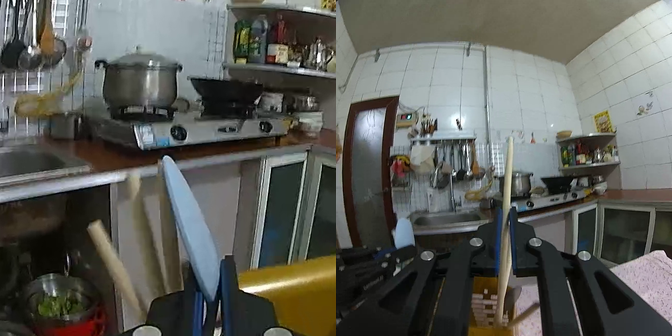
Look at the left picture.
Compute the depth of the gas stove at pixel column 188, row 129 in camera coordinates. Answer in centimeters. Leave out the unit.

103.9

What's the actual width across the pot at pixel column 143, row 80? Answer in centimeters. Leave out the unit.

23.0

